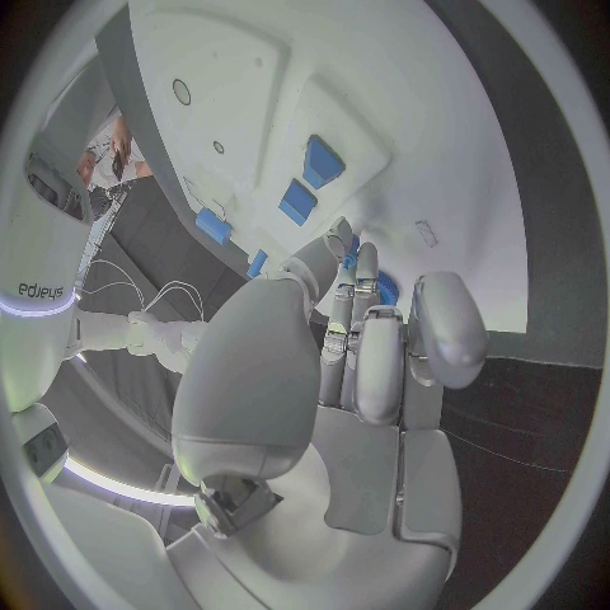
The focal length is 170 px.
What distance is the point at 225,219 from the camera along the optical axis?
0.203 metres

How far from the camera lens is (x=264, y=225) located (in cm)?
20.6

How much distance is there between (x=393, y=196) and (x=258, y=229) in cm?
18.0

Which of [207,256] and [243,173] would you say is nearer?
[243,173]

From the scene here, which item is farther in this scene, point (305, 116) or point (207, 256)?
point (207, 256)

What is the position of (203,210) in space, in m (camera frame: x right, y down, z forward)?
(-0.180, -0.134, 0.248)

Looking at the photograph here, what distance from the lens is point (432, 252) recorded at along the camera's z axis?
0.337 feet

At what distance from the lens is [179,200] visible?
12.80 inches

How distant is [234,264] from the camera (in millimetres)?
591

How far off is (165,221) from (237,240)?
124.8 cm

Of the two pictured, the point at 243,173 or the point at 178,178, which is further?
the point at 178,178

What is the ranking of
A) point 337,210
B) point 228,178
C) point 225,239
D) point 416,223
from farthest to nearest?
1. point 225,239
2. point 228,178
3. point 337,210
4. point 416,223

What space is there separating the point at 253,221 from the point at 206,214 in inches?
4.43

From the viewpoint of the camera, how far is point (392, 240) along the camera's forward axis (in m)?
0.120

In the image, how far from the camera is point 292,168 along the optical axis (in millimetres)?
104

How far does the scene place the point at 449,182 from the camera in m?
0.061

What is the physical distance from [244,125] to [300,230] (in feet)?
0.319

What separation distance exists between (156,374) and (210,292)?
25.93 inches

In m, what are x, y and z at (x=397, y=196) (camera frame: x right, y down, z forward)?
(0.054, -0.054, 0.088)

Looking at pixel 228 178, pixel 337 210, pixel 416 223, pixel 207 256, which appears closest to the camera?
pixel 416 223

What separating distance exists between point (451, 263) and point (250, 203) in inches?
8.01

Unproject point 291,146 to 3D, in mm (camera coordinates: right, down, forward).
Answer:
(-10, -80, 89)

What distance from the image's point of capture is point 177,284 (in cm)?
105.2
